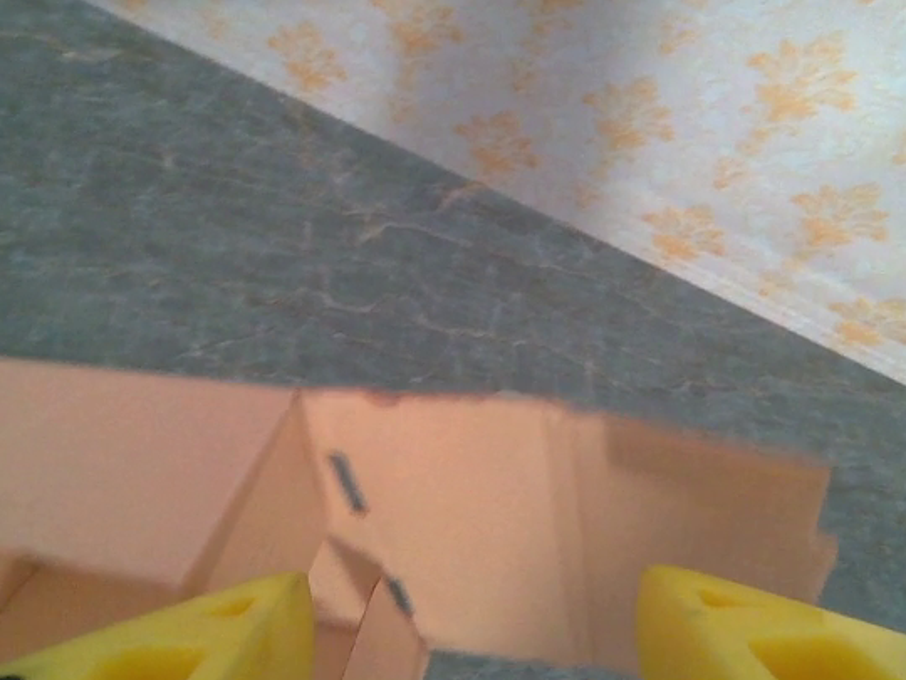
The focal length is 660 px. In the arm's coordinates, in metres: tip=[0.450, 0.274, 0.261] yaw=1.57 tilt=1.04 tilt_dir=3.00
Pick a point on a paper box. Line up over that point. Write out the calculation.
Paper box: pixel (307, 486)
Going straight down, the gripper lands at: (399, 666)
Offset right in the image ≈ -0.025 m
Offset up in the image ≈ 0.024 m
Image right, in the arm's axes = (cos(yaw), sin(yaw)) = (cos(1.57), sin(1.57)) = (0.001, 1.000)
Image up, in the arm's axes = (-sin(yaw), cos(yaw)) = (-1.000, 0.001)
Move = offset right × image right + offset up × image up = -0.025 × (0.001, 1.000) + 0.024 × (-1.000, 0.001) = (-0.024, -0.025) m
New position = tip + move = (0.450, 0.274) + (-0.024, -0.025) = (0.426, 0.249) m
Distance to move = √((-0.024)² + (-0.025)²) = 0.035 m
Lined up already (within 0.02 m)? 0.035 ≥ 0.02, so no
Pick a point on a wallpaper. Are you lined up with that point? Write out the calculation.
Wallpaper: pixel (770, 125)
Going straight down, the gripper lands at: (399, 666)
Offset right in the image ≈ 0.202 m
Offset up in the image ≈ 0.288 m
Image right, in the arm's axes = (cos(yaw), sin(yaw)) = (cos(1.57), sin(1.57)) = (0.001, 1.000)
Image up, in the arm's axes = (-sin(yaw), cos(yaw)) = (-1.000, 0.001)
Move = offset right × image right + offset up × image up = 0.202 × (0.001, 1.000) + 0.288 × (-1.000, 0.001) = (-0.288, 0.202) m
New position = tip + move = (0.450, 0.274) + (-0.288, 0.202) = (0.162, 0.476) m
Distance to move = √((-0.288)² + 0.202²) = 0.352 m
Lined up (within 0.02 m)? 0.352 ≥ 0.02, so no
